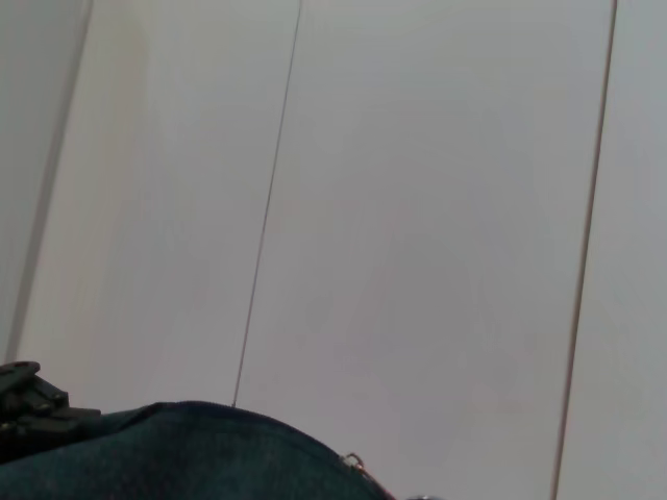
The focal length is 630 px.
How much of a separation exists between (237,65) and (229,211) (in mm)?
192

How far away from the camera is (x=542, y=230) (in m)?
0.474

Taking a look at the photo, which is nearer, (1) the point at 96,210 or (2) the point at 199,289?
(2) the point at 199,289

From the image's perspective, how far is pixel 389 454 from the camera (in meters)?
0.539

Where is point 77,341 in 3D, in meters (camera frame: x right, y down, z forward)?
(-0.415, 0.140, 1.003)

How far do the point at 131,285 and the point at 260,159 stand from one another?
12.12 inches

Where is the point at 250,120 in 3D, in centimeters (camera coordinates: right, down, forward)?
(-10.9, -16.1, 76.7)

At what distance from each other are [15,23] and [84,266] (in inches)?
19.45

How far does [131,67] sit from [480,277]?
2.470 ft

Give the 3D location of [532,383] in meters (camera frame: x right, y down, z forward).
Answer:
(0.139, 0.095, 0.460)

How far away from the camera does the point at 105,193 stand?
1017 mm

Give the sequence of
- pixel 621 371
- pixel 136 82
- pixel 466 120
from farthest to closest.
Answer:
pixel 136 82
pixel 466 120
pixel 621 371

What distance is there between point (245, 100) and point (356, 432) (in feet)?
1.411

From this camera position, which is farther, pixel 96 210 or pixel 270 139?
pixel 96 210

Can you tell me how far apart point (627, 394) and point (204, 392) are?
0.489 m

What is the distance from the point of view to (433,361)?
0.523 meters

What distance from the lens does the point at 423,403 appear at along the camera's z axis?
523 millimetres

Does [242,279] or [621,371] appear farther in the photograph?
[242,279]

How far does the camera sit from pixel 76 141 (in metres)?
1.127

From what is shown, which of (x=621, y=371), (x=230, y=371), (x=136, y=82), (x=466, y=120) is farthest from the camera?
(x=136, y=82)

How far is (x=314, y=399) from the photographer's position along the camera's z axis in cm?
61.6

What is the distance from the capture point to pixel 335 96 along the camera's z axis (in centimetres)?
66.5

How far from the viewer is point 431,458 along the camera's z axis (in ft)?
1.667
